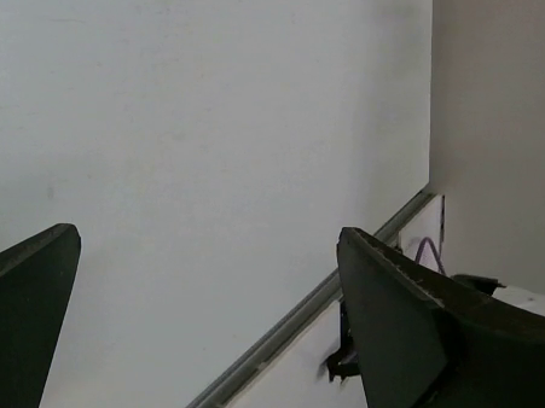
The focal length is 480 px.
Relative to the camera, the spot at (141, 57) sits at a depth of 27.9 centimetres.
Relative to the camera, the spot at (54, 46) sits at a depth of 23.1 centimetres.
Relative to the camera, the spot at (249, 277) sits at a depth of 41.5 centimetres.
